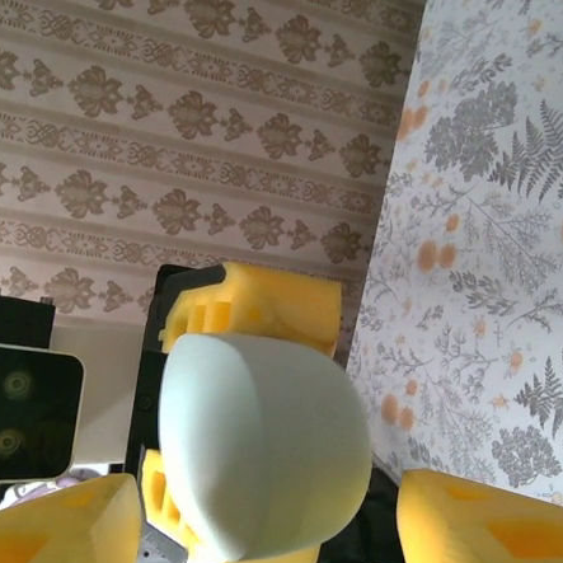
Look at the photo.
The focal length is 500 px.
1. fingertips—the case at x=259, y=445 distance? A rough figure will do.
1 cm in a straight line.
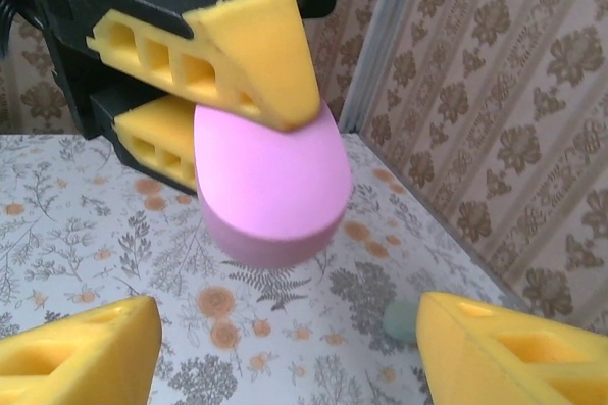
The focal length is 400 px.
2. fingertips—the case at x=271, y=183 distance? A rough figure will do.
3 cm in a straight line.
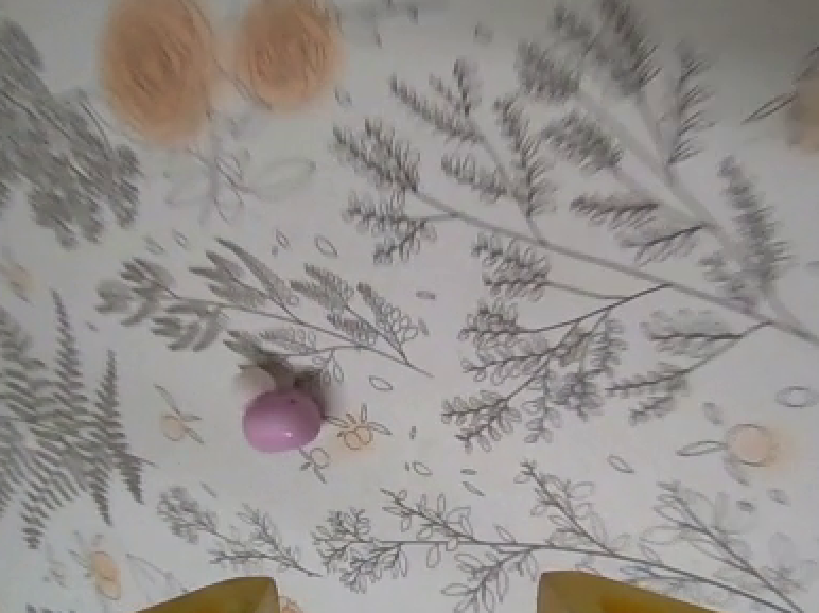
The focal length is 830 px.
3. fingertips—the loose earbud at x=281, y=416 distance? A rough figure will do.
12 cm in a straight line.
